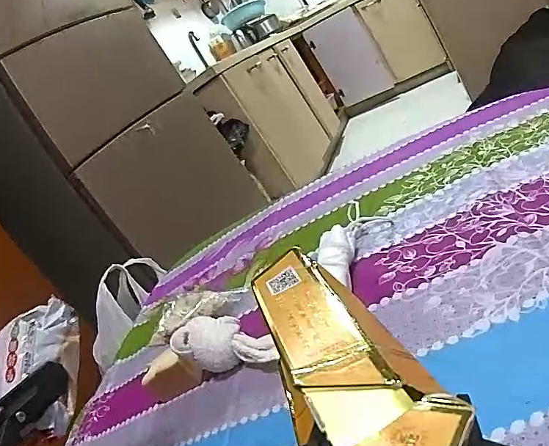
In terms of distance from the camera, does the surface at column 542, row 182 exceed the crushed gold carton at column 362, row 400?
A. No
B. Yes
B. Yes
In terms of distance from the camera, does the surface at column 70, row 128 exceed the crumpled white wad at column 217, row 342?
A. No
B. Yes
B. Yes
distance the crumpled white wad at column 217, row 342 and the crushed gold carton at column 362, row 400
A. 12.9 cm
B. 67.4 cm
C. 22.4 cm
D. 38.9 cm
C. 22.4 cm
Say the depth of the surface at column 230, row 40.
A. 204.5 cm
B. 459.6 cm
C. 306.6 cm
C. 306.6 cm
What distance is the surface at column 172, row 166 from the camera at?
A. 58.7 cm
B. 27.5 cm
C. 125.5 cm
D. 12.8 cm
C. 125.5 cm
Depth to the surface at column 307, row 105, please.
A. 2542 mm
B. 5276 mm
A. 2542 mm
